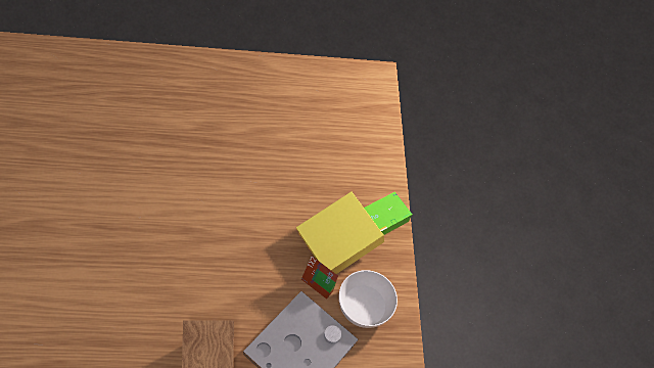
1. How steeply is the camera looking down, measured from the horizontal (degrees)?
57
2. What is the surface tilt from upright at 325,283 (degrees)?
15
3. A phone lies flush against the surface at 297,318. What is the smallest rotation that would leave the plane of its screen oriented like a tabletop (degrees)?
0
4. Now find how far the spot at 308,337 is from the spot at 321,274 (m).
0.11
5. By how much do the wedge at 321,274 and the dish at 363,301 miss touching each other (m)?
0.01
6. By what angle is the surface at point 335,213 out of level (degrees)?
16
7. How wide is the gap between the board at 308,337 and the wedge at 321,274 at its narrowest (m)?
0.02
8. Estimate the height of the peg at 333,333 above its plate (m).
0.01
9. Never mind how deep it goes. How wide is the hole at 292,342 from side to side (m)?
0.03
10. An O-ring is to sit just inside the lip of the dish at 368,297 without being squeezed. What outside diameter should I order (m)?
0.10
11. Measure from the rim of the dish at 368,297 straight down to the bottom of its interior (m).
0.04
